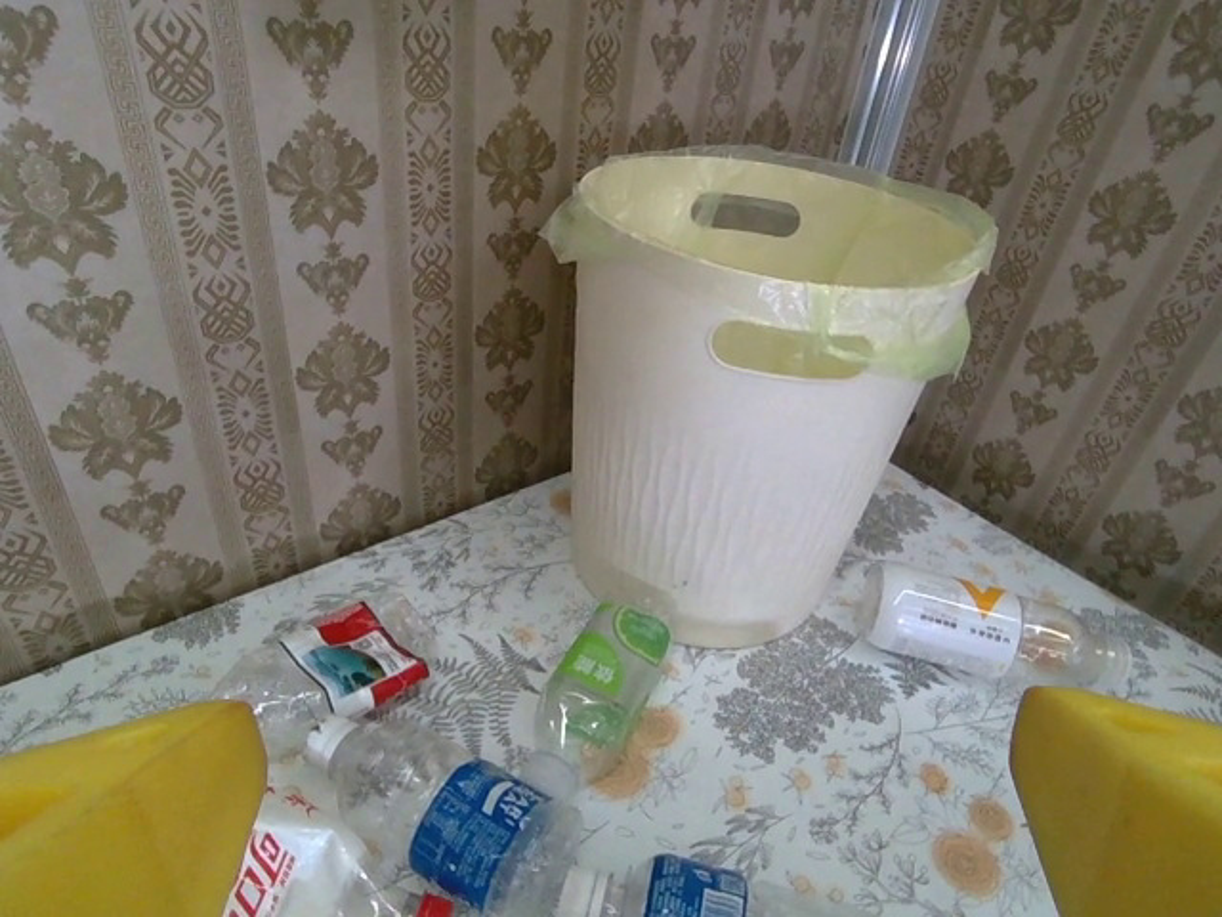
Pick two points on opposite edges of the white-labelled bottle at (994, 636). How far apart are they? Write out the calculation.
Actual size ≈ 6.5 cm
Opposite edges: (984, 677), (1005, 592)
Apparent size = √((1005 - 984)² + (677 - 592)²) = 88 px
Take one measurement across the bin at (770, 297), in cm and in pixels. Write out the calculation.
Actual size ≈ 37.0 cm
Opposite edges: (670, 605), (790, 157)
Apparent size = √((790 - 670)² + (605 - 157)²) = 464 px
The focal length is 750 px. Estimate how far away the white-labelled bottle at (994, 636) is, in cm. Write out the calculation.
Distance = focal length × actual size / apparent size = 750 × 6.5 / 88 = 55.4 cm
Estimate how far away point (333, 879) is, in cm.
36.4
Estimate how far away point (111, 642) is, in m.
0.509
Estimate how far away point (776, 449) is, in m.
0.449
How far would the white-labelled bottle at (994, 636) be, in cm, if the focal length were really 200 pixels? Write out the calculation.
Distance = focal length × actual size / apparent size = 200 × 6.5 / 88 = 14.8 cm
